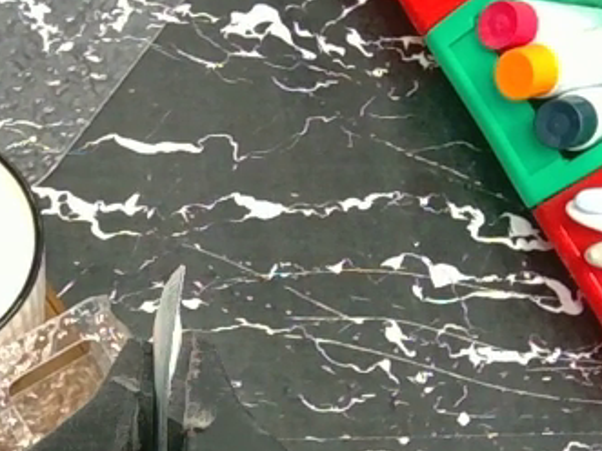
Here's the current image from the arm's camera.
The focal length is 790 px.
Q: Need the farther of the spot at <211, 411> and the spot at <579, 6> from the camera.
A: spot at <579, 6>
Q: Need the farther of the spot at <30, 300> and the spot at <357, 450> from the camera.
A: spot at <357, 450>
Q: For this image, is the spot at <240, 355> less than 90 cm away from the camera? Write 1 for yes and 0 for no.
A: 1
Q: Give me the depth of the spot at <175, 86>. (Unit: cm) Round it. Number only.
A: 45
Q: Estimate the camera's range to the spot at <584, 111>. (Unit: cm) Round it. Number only.
A: 42
Q: How far is the spot at <584, 111> from the spot at <175, 86> in cm? Round it. Number only.
A: 22
